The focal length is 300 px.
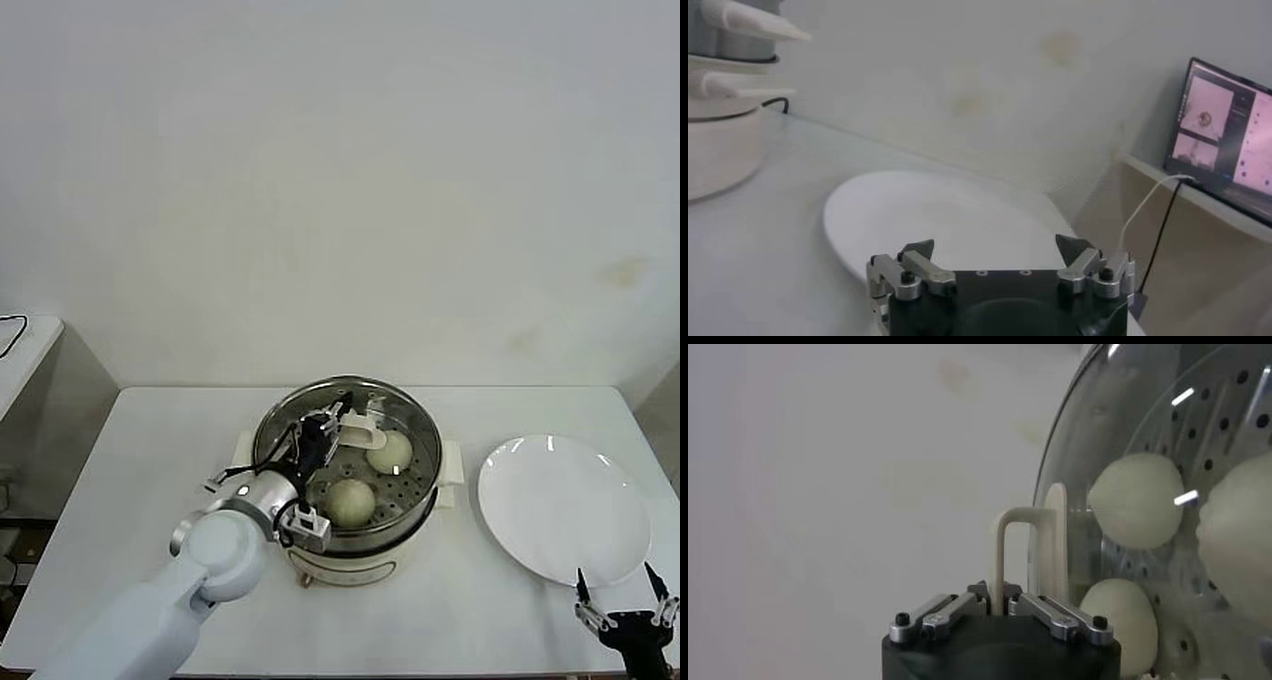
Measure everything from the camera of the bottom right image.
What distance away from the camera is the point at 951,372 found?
72.1cm

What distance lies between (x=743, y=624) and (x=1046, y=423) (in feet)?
2.166

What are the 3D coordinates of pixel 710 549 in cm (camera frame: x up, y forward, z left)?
(-5.3, 49.6, 44.9)

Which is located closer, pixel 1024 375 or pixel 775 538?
pixel 775 538

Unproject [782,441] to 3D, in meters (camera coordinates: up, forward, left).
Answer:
(0.149, 0.590, 0.391)

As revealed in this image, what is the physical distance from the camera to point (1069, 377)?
2.358ft

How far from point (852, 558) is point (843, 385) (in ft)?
1.336

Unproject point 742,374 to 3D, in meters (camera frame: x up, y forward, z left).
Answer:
(0.307, 0.645, 0.514)

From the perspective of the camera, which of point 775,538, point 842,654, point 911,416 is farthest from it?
point 911,416

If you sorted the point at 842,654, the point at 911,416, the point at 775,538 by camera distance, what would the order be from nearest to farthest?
the point at 842,654 → the point at 775,538 → the point at 911,416

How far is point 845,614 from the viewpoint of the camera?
1.559 ft

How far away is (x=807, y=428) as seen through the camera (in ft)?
1.997

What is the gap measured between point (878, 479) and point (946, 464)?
0.135 m

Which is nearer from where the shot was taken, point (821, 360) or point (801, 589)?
point (801, 589)

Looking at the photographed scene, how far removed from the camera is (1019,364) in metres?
0.737

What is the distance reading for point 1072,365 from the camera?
73.6cm

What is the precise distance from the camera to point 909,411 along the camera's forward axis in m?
0.659

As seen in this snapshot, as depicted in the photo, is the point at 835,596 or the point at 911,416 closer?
the point at 835,596

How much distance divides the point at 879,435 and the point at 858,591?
31.5 centimetres

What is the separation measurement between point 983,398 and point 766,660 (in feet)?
2.071

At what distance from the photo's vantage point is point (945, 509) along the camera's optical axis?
0.552 meters

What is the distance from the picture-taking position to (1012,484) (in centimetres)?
58.5

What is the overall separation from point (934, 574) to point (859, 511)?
0.181 m
